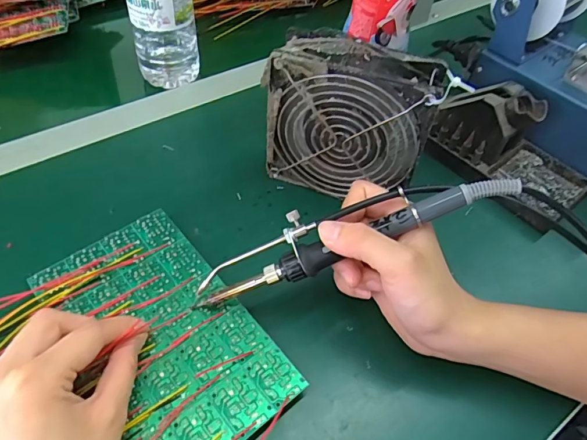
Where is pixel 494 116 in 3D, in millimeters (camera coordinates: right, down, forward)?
(169, -86, 372)

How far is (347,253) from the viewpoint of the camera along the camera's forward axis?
0.850 feet

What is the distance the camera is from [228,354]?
278 millimetres

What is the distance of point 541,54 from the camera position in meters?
0.423

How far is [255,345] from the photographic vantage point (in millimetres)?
283

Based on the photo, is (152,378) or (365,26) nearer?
(152,378)

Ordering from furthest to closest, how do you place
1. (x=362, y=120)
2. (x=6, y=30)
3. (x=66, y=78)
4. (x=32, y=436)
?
(x=66, y=78) > (x=6, y=30) > (x=362, y=120) > (x=32, y=436)

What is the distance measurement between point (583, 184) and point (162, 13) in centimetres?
41.9

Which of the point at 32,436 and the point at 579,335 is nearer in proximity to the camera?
the point at 32,436

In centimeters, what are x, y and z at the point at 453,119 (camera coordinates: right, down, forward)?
(14.2, -9.0, 39.6)

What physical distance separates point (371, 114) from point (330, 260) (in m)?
0.111

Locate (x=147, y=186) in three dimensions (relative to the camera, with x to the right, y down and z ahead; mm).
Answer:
(-126, -29, 383)

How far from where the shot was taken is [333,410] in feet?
0.901

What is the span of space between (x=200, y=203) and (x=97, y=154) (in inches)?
4.23

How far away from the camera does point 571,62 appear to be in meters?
0.400

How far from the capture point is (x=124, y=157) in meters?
0.397

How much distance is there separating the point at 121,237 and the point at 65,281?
48mm

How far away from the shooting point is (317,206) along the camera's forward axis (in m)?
0.377

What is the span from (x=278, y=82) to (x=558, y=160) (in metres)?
0.273

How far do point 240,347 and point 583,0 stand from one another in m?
0.447

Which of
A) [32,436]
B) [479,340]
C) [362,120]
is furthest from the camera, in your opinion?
[362,120]

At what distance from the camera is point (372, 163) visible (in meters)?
0.343
